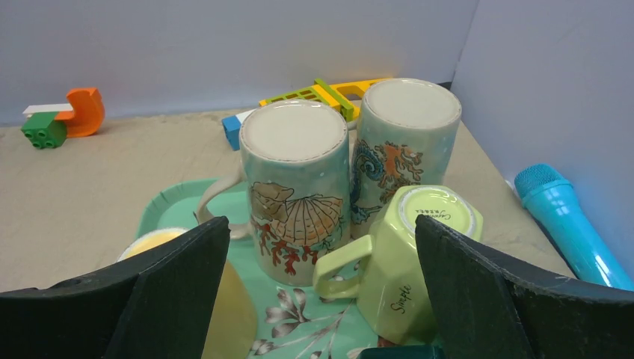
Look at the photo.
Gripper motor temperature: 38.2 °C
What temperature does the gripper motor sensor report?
The gripper motor sensor reports 38.2 °C.

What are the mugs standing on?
A green tray with a leafy pattern

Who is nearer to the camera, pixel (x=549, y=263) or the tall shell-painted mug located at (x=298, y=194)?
tall shell-painted mug located at (x=298, y=194)

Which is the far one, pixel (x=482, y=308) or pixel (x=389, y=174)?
pixel (x=389, y=174)

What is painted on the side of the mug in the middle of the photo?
It has a fan-shaped shell and reddish coral-like designs painted on it.

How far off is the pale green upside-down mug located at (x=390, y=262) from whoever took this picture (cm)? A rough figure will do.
20

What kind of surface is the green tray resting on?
It rests on a plain beige tabletop with pale grey walls or panels around it.

